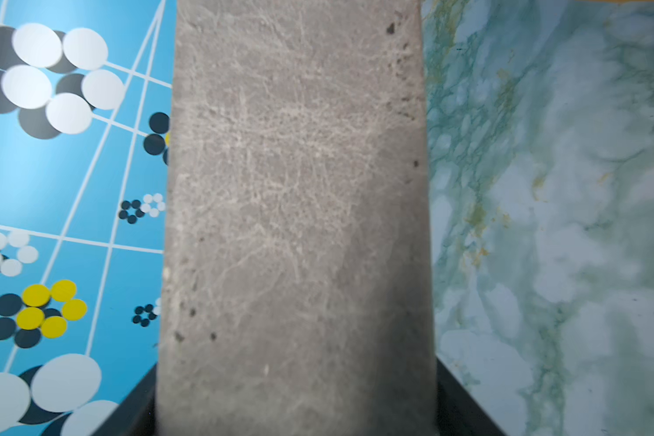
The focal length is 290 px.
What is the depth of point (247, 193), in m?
0.069
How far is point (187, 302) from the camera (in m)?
0.068
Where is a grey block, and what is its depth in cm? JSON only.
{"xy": [296, 373], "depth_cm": 6.8}
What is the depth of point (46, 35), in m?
0.428
